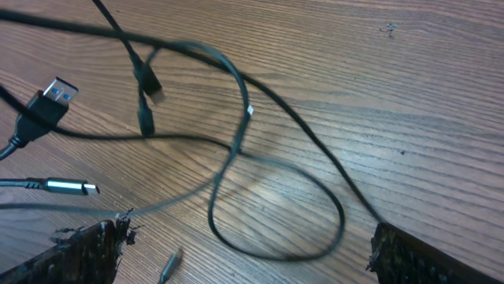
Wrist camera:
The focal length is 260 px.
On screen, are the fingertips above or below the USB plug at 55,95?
In the photo, the fingertips are below the USB plug at 55,95.
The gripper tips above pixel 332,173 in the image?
No.
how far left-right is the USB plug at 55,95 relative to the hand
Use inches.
My estimate is 4 in to the left.
